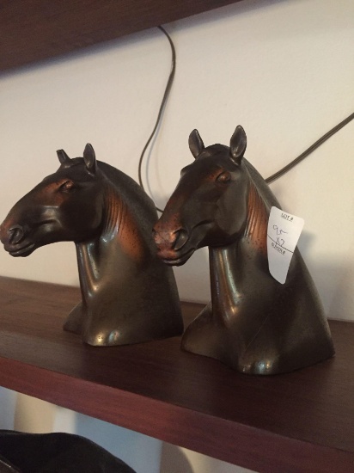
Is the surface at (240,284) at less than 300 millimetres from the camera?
Nope.
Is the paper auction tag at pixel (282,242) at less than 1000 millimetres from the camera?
Yep.
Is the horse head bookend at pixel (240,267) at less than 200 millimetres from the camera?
Nope.
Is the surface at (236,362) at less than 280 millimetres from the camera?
Nope.
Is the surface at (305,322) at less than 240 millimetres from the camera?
Nope.
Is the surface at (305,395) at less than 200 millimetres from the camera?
Nope.
